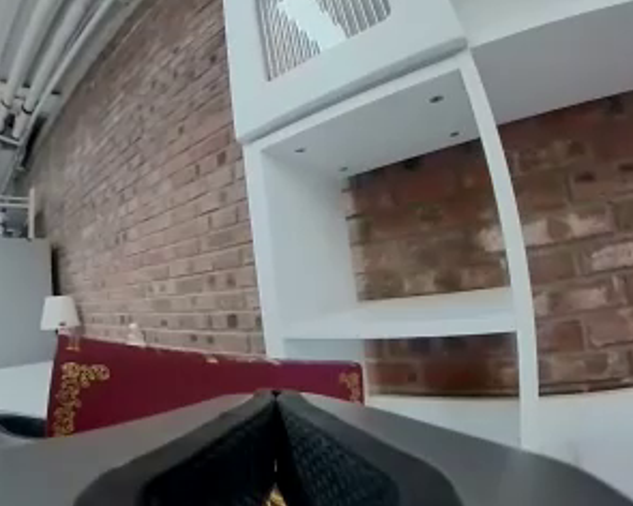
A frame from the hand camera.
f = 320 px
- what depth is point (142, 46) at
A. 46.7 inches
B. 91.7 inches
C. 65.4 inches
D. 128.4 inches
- A
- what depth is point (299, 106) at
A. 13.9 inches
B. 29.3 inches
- A
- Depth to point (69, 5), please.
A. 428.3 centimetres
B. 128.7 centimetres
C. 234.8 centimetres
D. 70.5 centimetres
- B
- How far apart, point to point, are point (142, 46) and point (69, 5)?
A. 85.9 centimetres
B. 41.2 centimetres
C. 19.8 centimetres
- A
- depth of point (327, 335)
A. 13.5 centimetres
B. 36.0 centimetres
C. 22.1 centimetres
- B
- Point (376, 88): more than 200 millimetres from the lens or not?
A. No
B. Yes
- B
